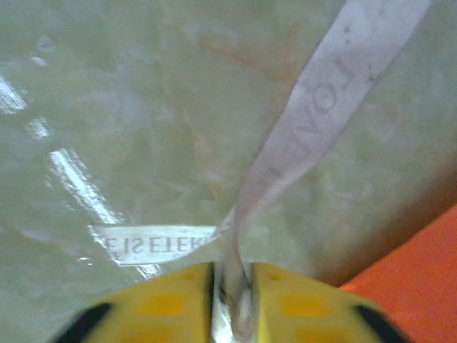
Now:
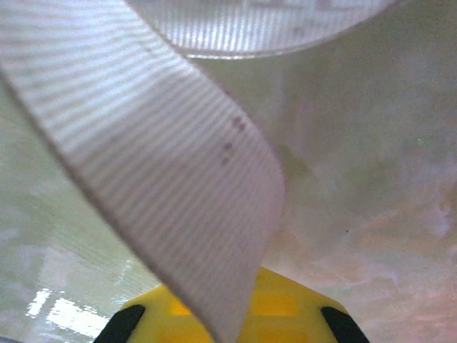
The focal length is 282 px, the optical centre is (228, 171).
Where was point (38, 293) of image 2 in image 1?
out of view
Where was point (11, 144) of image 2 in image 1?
[93, 275]
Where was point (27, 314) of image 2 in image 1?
out of view
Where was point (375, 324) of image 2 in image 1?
out of view
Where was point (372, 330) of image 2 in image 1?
out of view
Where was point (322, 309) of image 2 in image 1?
on the gripper
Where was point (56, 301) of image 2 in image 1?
out of view
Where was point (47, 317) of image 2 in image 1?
out of view
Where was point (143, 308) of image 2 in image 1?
on the gripper
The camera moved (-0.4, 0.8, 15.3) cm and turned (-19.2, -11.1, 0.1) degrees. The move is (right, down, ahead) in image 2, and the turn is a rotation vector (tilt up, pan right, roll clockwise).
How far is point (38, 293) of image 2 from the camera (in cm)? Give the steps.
Match in image 1: out of view, so can't triangulate
Estimated depth ≈ 10.7 cm
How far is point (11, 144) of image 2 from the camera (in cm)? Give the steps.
Match in image 1: (93, 275)
Lens distortion: small
Without the rotation = (93, 275) rotated by (19.2, 11.1, -0.1) degrees = (161, 173)
Parallax in x = 161 - 11 = 150 px
Pixels from centre = 161 - 228 = -67 px
Depth = (focal length × move right - pixels from centre × move ahead) / parallax = (282 × (-0.4) - (-67) × 15.3) / 150 = (-112.8 - (-1025.1)) / 150 = 912.3 / 150 = 6.1 cm
